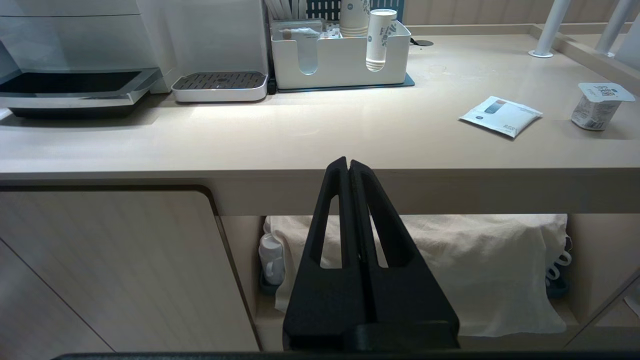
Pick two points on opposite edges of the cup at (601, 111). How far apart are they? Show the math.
True size ≈ 7.9 cm
Edges: (597, 130), (608, 82)
Size in the image = sqrt((608 - 597)^2 + (130 - 82)^2) = 49 px
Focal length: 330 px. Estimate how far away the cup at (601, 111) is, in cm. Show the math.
Depth = focal length * true size / size in the image = 330 * 7.9 / 49 = 53.2 cm
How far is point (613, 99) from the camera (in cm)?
50.6
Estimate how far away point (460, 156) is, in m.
0.498
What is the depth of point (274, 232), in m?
0.802
